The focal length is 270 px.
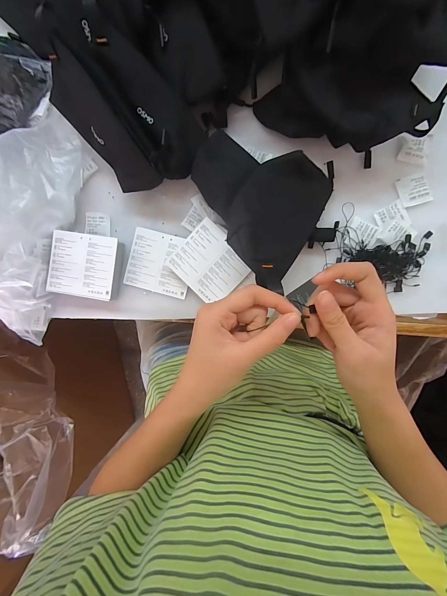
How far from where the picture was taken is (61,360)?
1067 millimetres

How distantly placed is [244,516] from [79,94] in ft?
1.558

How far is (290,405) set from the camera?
12.86 inches

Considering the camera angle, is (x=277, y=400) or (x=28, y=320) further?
(x=28, y=320)

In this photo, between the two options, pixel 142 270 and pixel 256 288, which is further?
pixel 142 270

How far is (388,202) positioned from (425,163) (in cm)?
6.9

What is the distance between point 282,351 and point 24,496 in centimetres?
72.1

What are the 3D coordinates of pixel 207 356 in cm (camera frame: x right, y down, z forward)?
(-1.2, 4.7, 21.6)

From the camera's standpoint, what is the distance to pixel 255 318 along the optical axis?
233mm

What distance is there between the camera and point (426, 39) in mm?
270

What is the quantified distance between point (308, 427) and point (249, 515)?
0.399 feet

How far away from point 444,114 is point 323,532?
498 mm

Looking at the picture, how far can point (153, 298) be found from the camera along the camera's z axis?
42.1 centimetres

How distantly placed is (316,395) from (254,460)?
5.54 inches

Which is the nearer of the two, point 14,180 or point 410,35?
point 410,35

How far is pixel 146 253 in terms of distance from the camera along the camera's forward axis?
1.366ft

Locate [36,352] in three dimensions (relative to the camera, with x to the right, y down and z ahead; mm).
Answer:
(-509, 147, 740)

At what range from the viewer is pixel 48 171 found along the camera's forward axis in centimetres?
35.9

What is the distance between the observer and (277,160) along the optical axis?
33.8cm

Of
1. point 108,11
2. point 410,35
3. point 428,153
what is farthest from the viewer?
point 428,153

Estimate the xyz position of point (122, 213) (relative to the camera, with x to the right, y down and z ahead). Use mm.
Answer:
(-157, -132, 423)

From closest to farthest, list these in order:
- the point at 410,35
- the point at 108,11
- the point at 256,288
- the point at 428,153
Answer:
the point at 256,288
the point at 410,35
the point at 108,11
the point at 428,153

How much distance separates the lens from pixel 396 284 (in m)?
0.377
